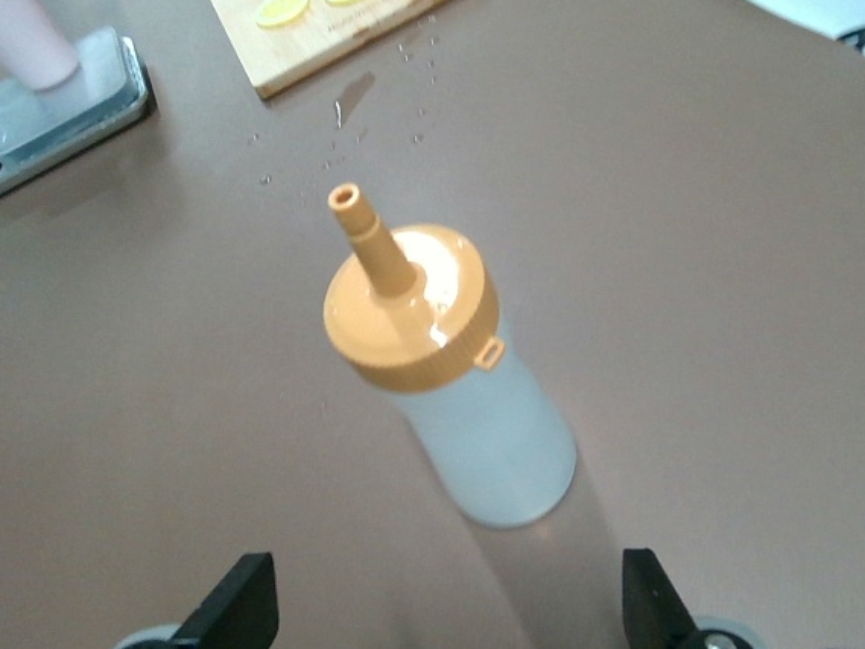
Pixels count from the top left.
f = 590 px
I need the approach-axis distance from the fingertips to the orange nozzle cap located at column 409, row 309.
0.6 in
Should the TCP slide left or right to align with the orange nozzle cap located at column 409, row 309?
Left
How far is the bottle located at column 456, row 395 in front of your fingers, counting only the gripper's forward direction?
1.1 in
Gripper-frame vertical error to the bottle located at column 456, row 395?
1.6 in up
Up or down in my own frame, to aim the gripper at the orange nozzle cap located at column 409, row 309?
Up
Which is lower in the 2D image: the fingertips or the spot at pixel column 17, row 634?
The spot at pixel column 17, row 634
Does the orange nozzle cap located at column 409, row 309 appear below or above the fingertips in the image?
Above
